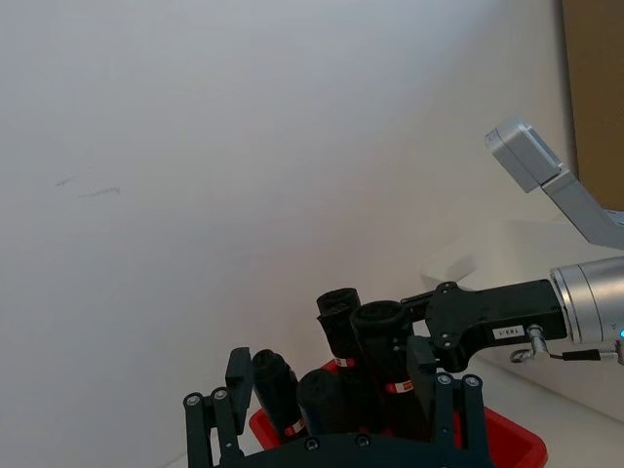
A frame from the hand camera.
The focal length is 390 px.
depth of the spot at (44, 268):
15.8 inches
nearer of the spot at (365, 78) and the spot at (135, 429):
The spot at (135, 429)
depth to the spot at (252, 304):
20.3 inches
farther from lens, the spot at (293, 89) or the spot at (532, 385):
The spot at (293, 89)
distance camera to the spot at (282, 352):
21.4 inches
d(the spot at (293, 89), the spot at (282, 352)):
14.4 inches
